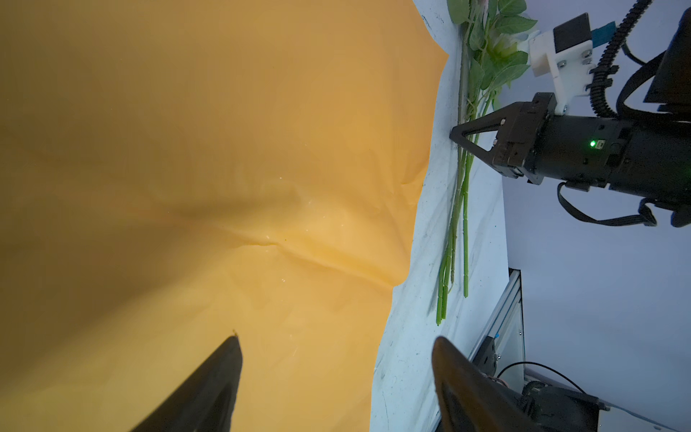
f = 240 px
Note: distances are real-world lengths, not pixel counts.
The segment joining the spot at pixel x=76, y=286 and the spot at pixel x=519, y=219 has a length of 65.2 centimeters.
Depth comparison of the spot at pixel x=76, y=286 and the spot at pixel x=200, y=61: the farther is the spot at pixel x=200, y=61.
From where the picture was taken, the spot at pixel x=519, y=219 is about 52.3 centimeters away.
